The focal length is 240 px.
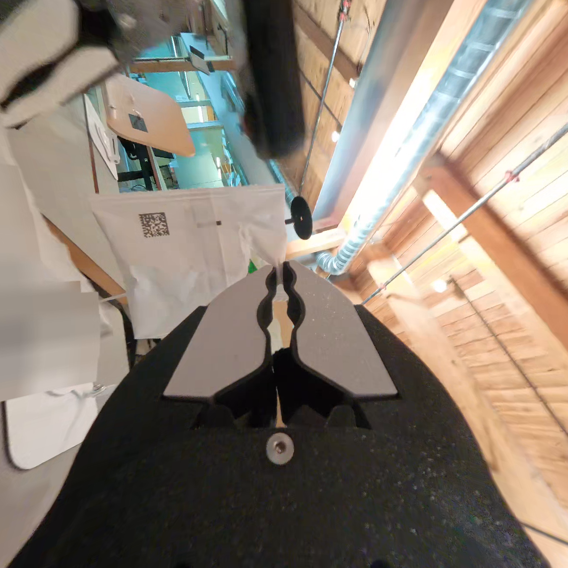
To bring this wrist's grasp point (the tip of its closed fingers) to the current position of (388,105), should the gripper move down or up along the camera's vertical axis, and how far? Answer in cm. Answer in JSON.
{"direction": "up", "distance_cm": 148.2}

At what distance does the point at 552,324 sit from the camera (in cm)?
172.2

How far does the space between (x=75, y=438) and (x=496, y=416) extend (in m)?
3.670

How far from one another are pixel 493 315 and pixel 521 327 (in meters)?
0.221

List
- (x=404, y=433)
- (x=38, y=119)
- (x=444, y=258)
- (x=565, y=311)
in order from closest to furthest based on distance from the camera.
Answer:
(x=404, y=433) → (x=38, y=119) → (x=565, y=311) → (x=444, y=258)

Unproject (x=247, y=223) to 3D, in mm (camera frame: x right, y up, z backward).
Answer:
(-22, 36, -141)

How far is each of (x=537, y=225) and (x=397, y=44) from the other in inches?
67.52

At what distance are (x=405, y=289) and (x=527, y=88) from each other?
2083 millimetres

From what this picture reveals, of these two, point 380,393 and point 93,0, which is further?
point 93,0

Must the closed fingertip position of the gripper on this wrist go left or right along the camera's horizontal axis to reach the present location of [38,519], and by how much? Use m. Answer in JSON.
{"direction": "left", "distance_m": 0.262}

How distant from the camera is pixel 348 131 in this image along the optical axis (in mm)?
2075

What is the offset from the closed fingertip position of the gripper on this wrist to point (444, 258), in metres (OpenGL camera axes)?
(1.808, 0.278, -2.539)

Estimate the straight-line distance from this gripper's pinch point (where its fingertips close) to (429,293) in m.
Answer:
3.401

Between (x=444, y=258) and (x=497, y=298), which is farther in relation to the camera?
(x=444, y=258)

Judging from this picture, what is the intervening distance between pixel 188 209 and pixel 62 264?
1.178 feet

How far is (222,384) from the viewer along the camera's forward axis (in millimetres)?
66

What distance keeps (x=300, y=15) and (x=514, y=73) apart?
3.461 m

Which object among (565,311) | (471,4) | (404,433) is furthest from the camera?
(565,311)

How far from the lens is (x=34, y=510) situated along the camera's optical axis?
25.4 centimetres

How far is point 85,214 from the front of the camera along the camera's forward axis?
481mm

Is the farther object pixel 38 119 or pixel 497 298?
pixel 497 298

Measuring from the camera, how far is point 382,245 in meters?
3.452

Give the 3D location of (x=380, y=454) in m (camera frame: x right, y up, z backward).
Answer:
(0.020, -0.035, -0.049)

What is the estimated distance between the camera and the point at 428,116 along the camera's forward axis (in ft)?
5.309

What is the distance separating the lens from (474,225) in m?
2.065

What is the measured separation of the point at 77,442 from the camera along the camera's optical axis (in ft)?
1.112

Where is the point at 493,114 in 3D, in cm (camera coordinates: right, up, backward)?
(169.7, 137.7, -193.4)
